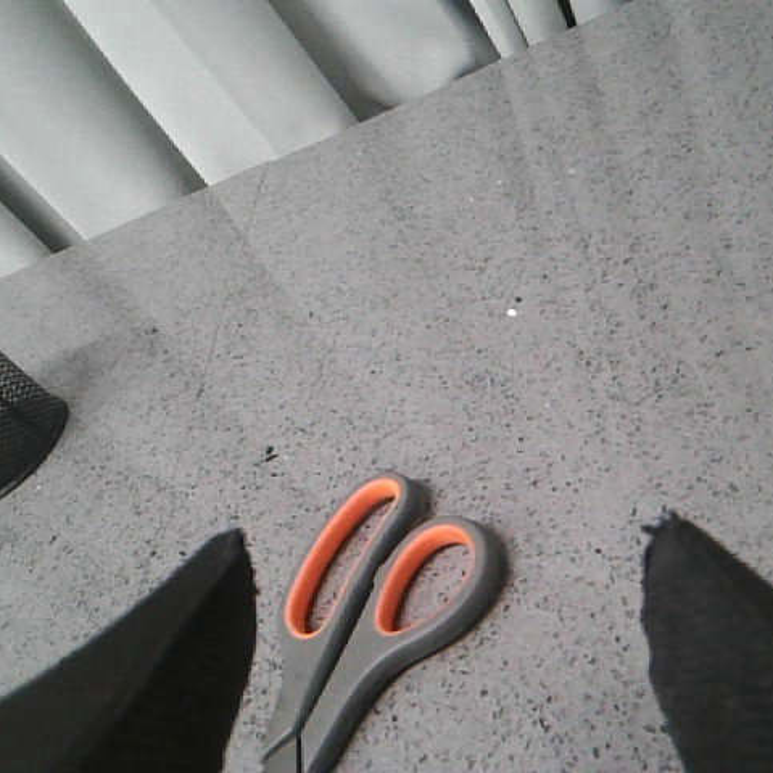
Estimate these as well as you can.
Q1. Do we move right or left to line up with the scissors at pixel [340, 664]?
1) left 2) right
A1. 1

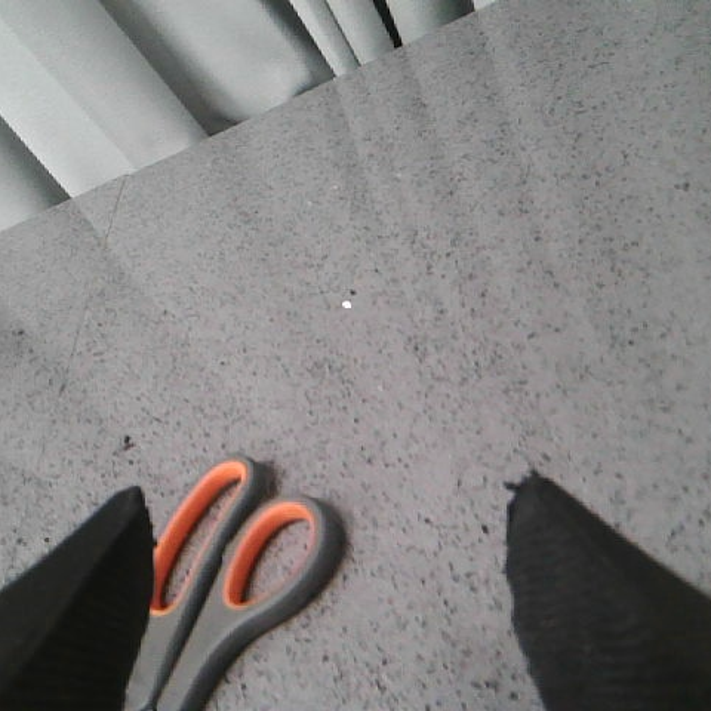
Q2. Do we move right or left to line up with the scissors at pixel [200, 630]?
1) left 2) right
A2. 1

